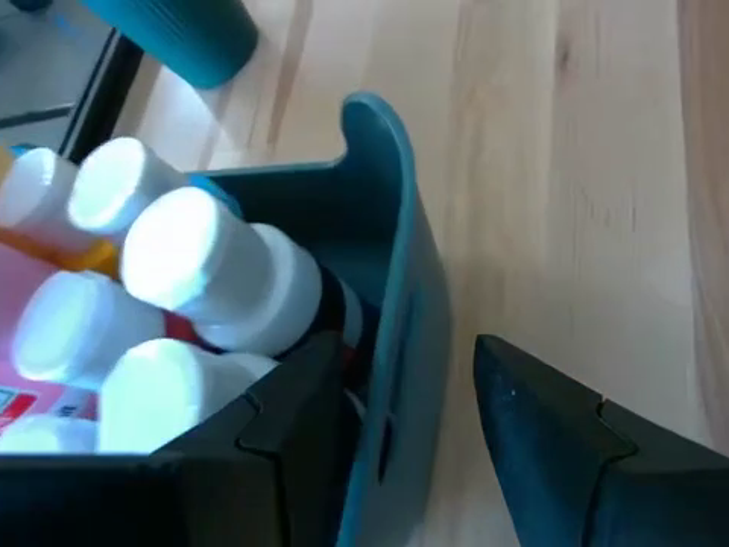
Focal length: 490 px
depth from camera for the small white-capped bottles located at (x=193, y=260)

101 millimeters

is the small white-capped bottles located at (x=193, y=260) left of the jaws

Yes

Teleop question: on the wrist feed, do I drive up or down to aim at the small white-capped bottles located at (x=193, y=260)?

Up

